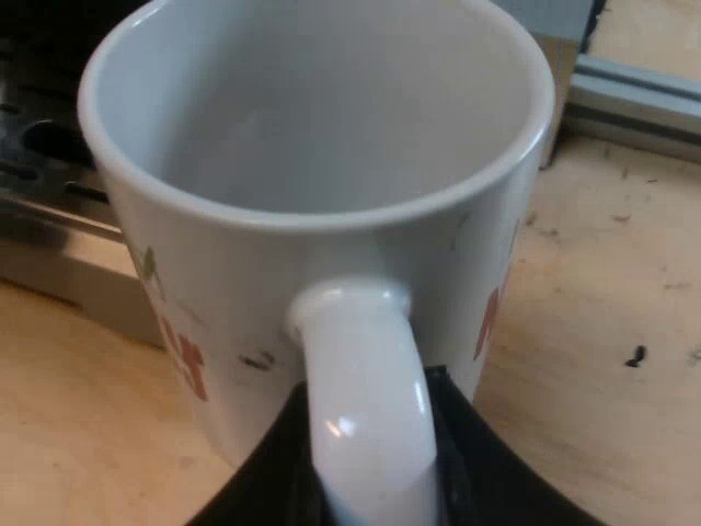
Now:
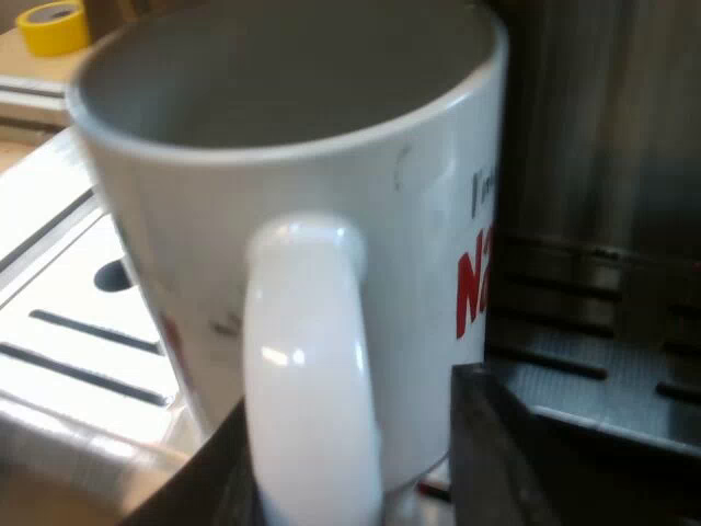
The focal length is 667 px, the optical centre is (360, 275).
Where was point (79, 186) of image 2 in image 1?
out of view
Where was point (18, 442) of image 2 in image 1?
out of view
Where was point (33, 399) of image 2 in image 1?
out of view
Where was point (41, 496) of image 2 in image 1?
out of view
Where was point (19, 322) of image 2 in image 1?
out of view
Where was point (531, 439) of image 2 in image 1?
on the gripper
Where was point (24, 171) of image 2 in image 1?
out of view
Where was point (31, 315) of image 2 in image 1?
out of view
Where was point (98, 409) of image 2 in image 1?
out of view
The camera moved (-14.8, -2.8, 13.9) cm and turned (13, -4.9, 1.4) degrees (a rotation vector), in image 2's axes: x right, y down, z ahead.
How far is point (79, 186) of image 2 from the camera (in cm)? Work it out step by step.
In image 1: out of view, so can't triangulate
Depth ~ 29.9 cm
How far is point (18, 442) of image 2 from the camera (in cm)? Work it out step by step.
In image 1: out of view, so can't triangulate
Depth ~ 18.7 cm
